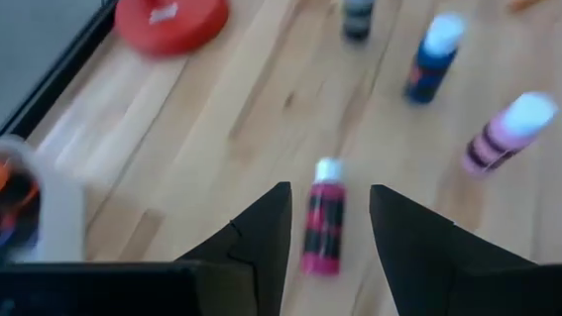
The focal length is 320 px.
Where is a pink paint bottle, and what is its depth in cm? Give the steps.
Position in the image: (511, 131)
Edges: (495, 117), (520, 149)
Span in the image = sqrt((520 - 495)^2 + (149 - 117)^2) = 41 px
True span: about 3.1 cm
Distance = focal length * true span / span in the image = 320 * 3.1 / 41 = 24.2 cm
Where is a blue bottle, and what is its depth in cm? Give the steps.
Position in the image: (434, 57)
Edges: (418, 50), (449, 65)
Span in the image = sqrt((449 - 418)^2 + (65 - 50)^2) = 34 px
True span: about 3.0 cm
Distance = focal length * true span / span in the image = 320 * 3.0 / 34 = 28.2 cm
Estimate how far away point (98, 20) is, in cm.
42.1
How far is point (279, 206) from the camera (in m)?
0.09
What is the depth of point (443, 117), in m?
0.34
